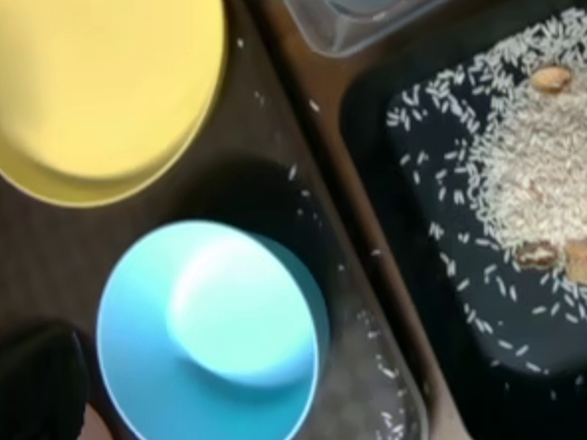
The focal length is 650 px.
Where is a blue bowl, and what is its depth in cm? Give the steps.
Location: (215, 331)
Opposite edges: (99, 313), (316, 382)
Size in pixels = √((316 − 99)² + (382 − 313)²) = 228 px
Real size ≈ 11.8 cm
Distance = focal length × real size / size in pixels = 650 × 11.8 / 228 = 33.6 cm
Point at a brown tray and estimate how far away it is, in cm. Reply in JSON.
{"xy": [34, 252], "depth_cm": 39.0}
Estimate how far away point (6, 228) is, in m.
0.396
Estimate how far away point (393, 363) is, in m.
0.325
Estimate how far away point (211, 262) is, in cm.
34.9
